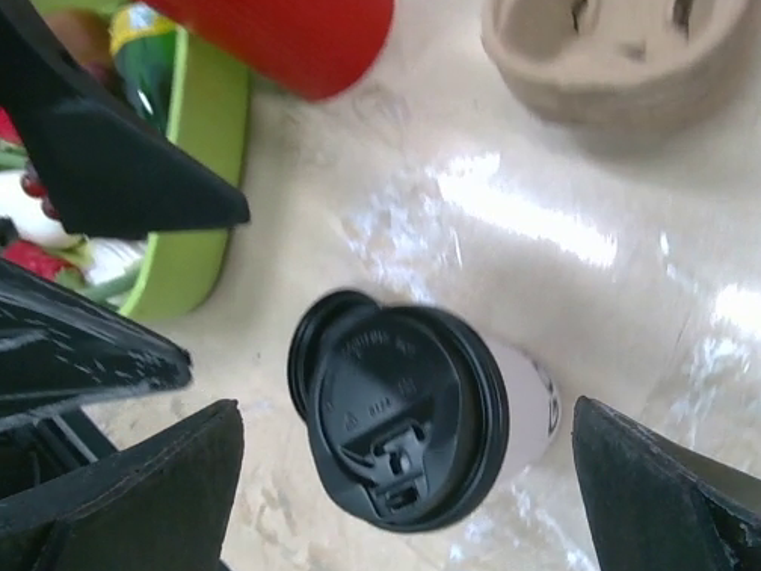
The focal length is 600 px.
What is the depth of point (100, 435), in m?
0.531
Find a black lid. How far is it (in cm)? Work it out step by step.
Pixel: (406, 395)
Edge pixels: (407, 307), (407, 530)
Apparent size = 530 - 307 = 223 px
Real size ≈ 8.2 cm
Depth = focal length · real size / apparent size = 600 · 8.2 / 223 = 22.1 cm
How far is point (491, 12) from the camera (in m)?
0.253
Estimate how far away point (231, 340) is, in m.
0.449
